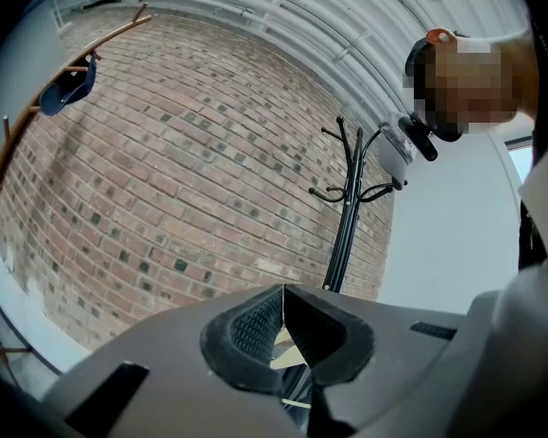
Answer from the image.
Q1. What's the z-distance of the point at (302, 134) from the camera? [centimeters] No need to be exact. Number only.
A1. 72

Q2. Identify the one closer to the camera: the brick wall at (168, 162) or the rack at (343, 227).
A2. rack

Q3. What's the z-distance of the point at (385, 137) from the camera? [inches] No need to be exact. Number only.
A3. 12

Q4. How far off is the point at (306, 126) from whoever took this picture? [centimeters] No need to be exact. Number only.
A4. 74

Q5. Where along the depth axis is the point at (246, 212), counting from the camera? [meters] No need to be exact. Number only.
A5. 0.57

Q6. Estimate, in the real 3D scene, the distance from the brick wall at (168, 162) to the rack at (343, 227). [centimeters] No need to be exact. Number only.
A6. 65

